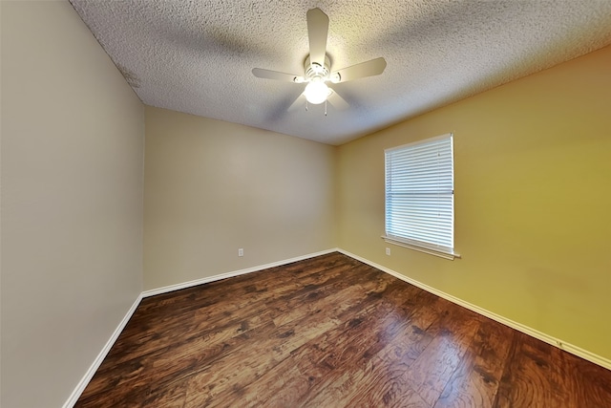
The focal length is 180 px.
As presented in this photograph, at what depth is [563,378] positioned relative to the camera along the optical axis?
1.25 meters

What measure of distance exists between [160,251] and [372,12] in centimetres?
311

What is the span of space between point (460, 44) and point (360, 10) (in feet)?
2.76

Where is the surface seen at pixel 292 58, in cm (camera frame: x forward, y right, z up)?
(150, -11, 119)

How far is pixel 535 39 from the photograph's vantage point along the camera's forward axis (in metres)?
1.29

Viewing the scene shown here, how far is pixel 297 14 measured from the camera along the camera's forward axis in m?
1.14

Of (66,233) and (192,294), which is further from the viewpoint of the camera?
(192,294)

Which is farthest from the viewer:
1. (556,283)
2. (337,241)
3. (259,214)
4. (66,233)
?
(337,241)

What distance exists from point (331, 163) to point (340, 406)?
3521 millimetres

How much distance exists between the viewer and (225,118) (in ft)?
8.50

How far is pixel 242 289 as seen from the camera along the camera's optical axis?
8.02 feet

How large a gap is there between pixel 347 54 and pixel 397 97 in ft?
3.03

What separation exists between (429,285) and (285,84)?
296cm

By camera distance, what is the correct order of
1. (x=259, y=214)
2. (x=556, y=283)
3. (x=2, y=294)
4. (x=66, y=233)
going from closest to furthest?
(x=2, y=294) → (x=66, y=233) → (x=556, y=283) → (x=259, y=214)

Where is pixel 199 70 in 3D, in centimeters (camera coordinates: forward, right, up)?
(163, -95, 119)

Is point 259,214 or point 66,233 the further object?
point 259,214

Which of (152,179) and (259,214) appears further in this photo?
(259,214)

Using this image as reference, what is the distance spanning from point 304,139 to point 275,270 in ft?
8.03

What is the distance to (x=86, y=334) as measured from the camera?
1.22 m

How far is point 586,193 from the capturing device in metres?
1.40

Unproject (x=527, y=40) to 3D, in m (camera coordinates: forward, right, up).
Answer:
(1.30, 1.58, 1.16)

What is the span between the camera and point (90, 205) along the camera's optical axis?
126 cm

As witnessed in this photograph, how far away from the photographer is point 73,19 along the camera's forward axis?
1.11 m
